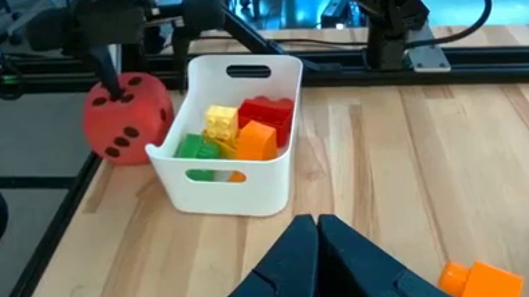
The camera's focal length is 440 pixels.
Question: In pixel coordinates where y counts downward from the top row, which of the red die at [127, 122] or the orange block at [485, 286] has the larger y value?
Answer: the orange block

Question: Treating the image as a 2D array with row 0 at the bottom, is the red die at [127, 122] in a higher-numbered row than the orange block at [485, 286]?
Answer: yes

Question: An instruction says 'move ___ from the orange block at [485, 286] to reach the red die at [127, 122]' in the camera's view. Which word would make it wrong, left or right?
Answer: right

Question: Which should a helper touch first if told to work through the objects from left to right in this photo, the orange block at [485, 286] or the red die at [127, 122]?
Answer: the red die

